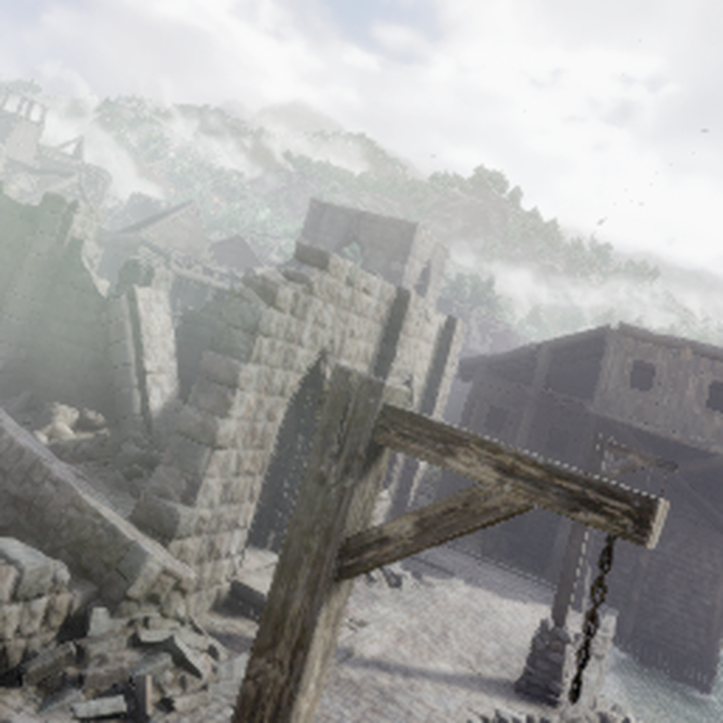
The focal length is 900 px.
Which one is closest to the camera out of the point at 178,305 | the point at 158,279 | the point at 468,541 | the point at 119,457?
the point at 119,457

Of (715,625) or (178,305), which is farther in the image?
(178,305)

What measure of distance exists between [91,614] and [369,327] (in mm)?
9732

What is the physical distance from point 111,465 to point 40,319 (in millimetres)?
6159

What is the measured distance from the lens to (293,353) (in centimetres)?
1678

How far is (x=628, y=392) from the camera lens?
31.6 m

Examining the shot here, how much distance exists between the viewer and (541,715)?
57.2 ft

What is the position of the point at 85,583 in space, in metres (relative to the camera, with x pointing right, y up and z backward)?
(-3.76, -2.85, -12.73)

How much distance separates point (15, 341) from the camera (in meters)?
24.6

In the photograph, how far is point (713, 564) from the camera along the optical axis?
32638mm

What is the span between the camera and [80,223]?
24908mm

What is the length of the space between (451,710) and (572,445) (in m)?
21.5

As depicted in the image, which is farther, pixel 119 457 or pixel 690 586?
pixel 690 586

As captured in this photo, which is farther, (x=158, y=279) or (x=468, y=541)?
(x=468, y=541)

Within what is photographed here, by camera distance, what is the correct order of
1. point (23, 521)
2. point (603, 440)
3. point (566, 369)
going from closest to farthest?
point (23, 521) → point (603, 440) → point (566, 369)

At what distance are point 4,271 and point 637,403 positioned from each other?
20.6 metres

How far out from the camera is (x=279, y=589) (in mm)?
4497

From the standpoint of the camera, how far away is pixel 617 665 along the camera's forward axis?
30.6 metres

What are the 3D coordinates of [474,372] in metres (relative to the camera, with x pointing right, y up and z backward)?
(4.57, -0.11, -39.51)

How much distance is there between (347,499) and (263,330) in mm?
10971

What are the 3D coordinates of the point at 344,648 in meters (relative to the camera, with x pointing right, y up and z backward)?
(-0.40, -4.67, -16.90)

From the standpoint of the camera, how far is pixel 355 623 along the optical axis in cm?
1894

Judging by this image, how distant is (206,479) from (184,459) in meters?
0.47
